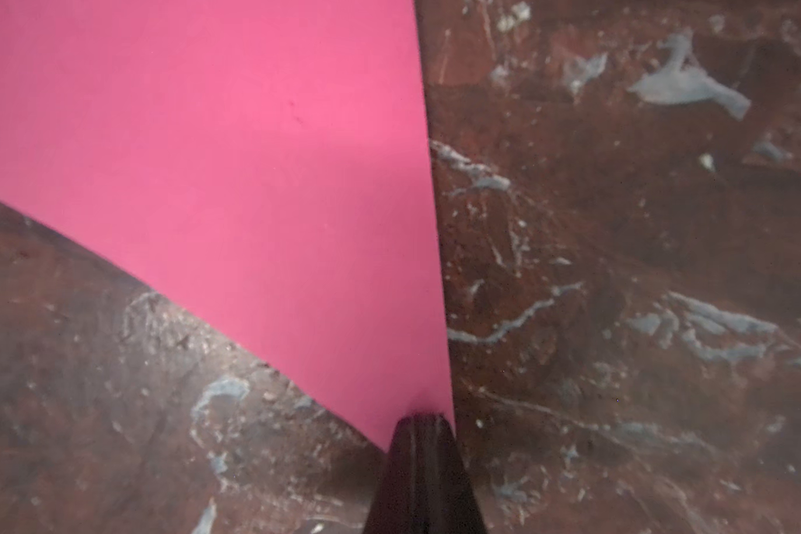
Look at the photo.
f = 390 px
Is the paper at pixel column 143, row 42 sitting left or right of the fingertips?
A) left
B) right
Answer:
A
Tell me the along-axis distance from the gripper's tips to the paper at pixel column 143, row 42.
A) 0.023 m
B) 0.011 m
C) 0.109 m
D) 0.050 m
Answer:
A
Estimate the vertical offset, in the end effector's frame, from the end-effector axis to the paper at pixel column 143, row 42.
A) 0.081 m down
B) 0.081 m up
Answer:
B
